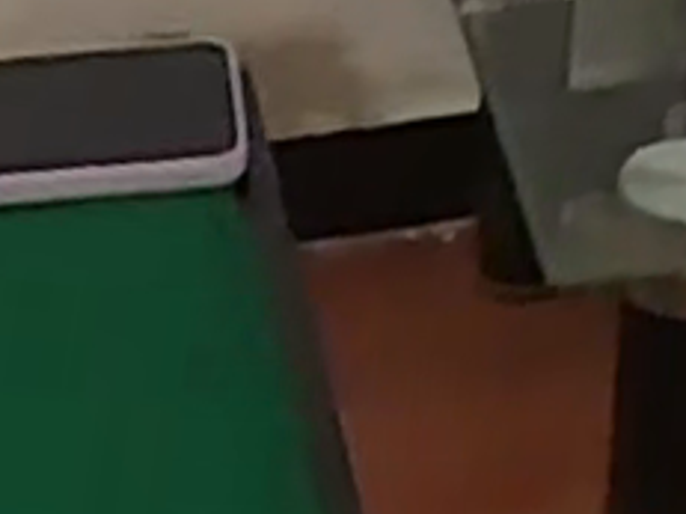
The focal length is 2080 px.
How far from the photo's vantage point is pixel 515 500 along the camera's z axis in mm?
1595

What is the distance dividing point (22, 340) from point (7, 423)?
32mm

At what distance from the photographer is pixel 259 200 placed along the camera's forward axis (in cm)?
66.5

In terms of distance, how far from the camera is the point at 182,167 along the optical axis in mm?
669

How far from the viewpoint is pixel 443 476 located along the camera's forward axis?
1.592 metres

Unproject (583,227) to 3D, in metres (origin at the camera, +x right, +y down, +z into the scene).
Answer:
(0.199, -0.025, 1.747)

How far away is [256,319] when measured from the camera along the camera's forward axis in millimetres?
667

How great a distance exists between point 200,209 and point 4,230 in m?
0.063

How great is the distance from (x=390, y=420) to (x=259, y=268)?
0.966 m

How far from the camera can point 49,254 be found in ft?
2.158

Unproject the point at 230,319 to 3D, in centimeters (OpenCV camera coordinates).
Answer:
(-3.6, 2.0, 66.8)

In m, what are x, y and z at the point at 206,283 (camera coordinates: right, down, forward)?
(-0.044, 0.009, 0.662)

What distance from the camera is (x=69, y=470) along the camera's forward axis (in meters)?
0.690

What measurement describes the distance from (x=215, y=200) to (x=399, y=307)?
3.514 ft

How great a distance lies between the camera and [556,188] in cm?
170.7

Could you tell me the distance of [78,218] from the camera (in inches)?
25.99

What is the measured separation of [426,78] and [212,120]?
3.319ft

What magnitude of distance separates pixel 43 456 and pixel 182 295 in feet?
0.251
